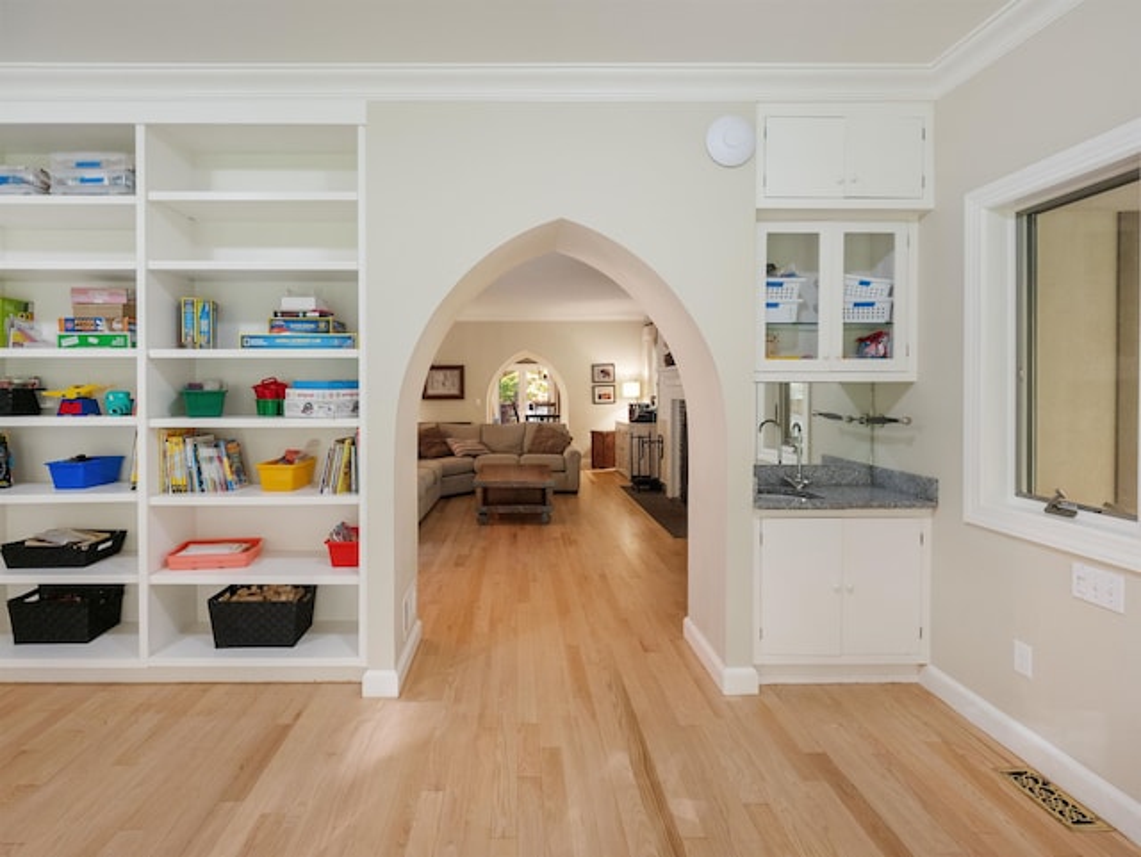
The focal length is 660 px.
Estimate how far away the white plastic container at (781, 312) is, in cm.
304.3
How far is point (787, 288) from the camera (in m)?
3.04
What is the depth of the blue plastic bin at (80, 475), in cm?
301.0
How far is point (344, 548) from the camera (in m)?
3.01
